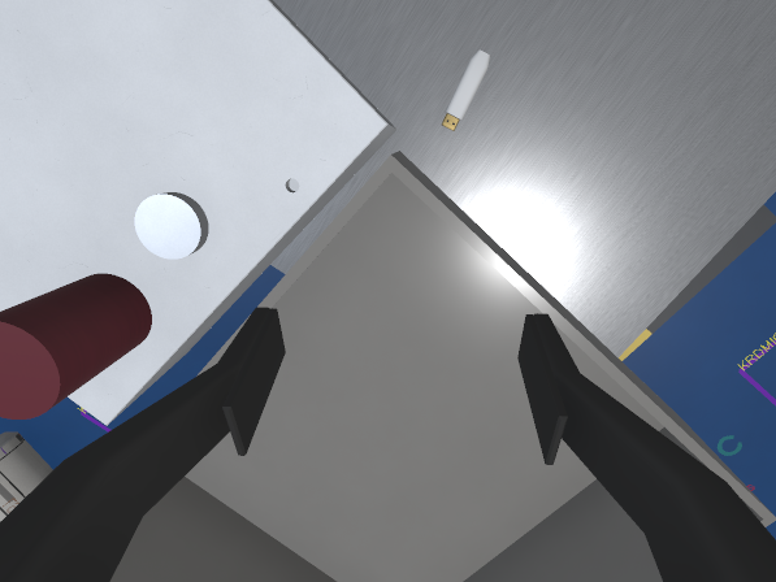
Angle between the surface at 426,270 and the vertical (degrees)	90
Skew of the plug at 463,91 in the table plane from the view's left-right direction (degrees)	65
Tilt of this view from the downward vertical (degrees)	20
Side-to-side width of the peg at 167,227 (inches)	1
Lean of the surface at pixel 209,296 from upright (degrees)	90
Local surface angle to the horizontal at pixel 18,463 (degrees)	82
